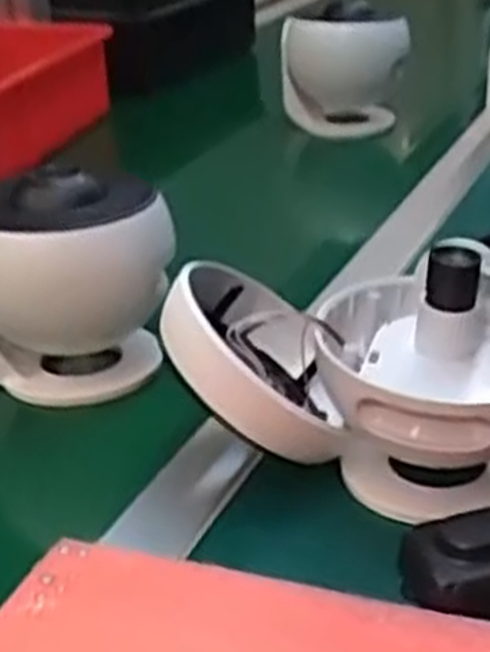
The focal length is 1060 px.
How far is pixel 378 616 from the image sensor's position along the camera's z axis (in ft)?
1.33

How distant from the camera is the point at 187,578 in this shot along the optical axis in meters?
0.43

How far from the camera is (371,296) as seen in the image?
51.5cm

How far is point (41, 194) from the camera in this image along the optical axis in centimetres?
59.8

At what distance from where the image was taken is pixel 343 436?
483 millimetres

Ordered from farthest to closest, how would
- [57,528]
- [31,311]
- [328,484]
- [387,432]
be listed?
[57,528]
[31,311]
[328,484]
[387,432]

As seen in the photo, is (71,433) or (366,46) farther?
(366,46)

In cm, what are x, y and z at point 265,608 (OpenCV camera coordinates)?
(0.8, 11.2, 41.6)

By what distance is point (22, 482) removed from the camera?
63.4 cm

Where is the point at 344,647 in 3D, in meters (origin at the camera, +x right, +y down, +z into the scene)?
(0.037, 0.122, 0.395)

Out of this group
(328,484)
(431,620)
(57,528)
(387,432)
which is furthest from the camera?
(57,528)

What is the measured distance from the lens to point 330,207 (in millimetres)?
1148

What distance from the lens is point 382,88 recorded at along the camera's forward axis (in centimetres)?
108.5

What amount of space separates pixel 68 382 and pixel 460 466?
25.0 cm

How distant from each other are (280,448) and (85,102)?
66.8cm

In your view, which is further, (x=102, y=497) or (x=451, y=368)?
(x=102, y=497)

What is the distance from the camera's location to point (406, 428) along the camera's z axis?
44.5 centimetres

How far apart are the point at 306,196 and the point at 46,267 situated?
2.001 ft

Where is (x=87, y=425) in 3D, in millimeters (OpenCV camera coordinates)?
(-88, 56, 606)

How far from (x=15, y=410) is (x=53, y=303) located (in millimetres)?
79

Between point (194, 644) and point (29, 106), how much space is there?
66.6cm

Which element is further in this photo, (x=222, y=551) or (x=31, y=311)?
(x=31, y=311)

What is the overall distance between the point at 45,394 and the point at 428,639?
29.6 cm
